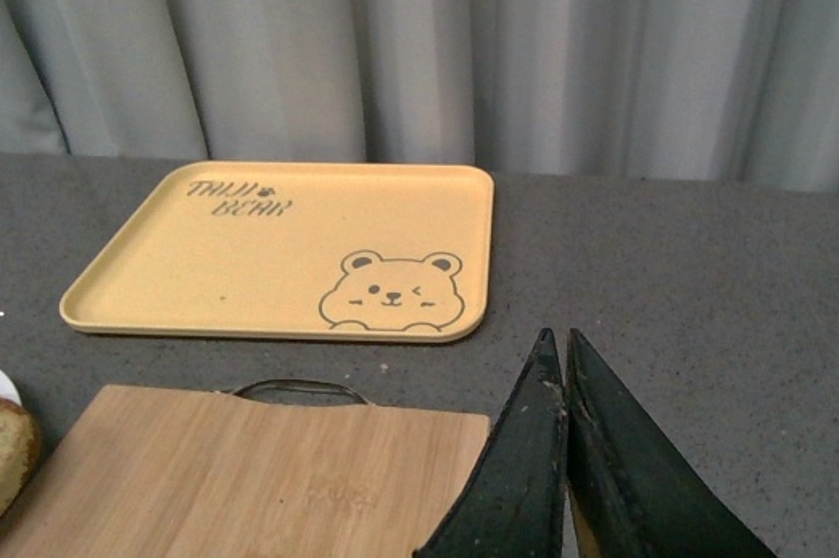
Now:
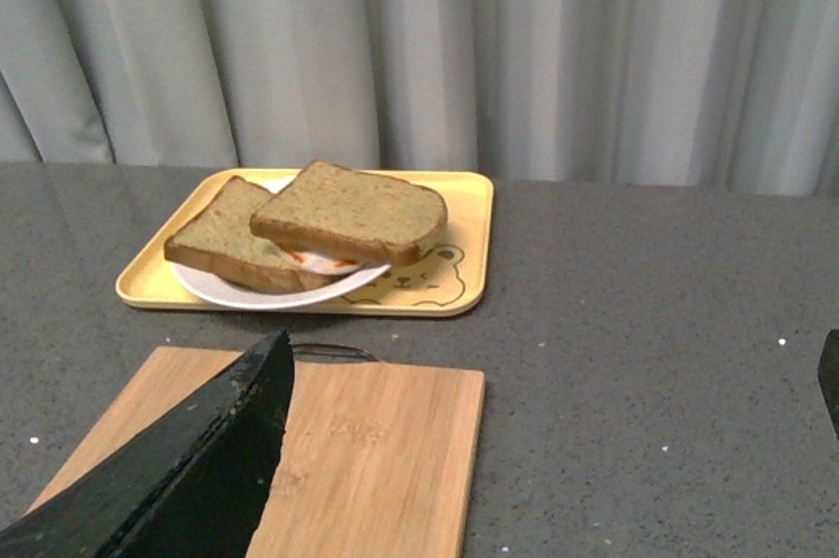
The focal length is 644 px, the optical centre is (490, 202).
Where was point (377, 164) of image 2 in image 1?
[363, 155]
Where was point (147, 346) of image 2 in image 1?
[94, 381]
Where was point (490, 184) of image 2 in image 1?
[489, 179]
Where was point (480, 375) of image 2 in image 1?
[485, 420]
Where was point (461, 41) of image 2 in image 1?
[457, 18]
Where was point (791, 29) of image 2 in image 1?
[830, 7]
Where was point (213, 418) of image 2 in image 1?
on the gripper
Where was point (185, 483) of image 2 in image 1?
on the gripper
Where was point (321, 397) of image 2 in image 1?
[297, 452]
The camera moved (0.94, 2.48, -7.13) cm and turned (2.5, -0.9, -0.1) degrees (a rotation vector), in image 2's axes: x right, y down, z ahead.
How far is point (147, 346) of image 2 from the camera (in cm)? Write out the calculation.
In image 1: (94, 381)
Lens distortion: small
Without the rotation = (94, 381) rotated by (-2.5, 0.9, 0.1) degrees = (102, 409)
Parallax in y = 409 - 346 = 63 px
Pixels from centre = 409 - 202 = 207 px
Depth = (focal length × move down - pixels from centre × move ahead) / parallax = (644 × 2.48 - 207 × (-7.13)) / 63 = (1597.12 - (-1475.91)) / 63 = 3073.03 / 63 = 48.8 cm
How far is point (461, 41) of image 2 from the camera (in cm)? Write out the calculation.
In image 1: (457, 18)
Lens distortion: small
Without the rotation = (457, 18) rotated by (-2.5, 0.9, 0.1) degrees = (468, 48)
Parallax in x = 468 - 461 = 7 px, too small to triangulate
Depth by eye ≈ 65.8 cm
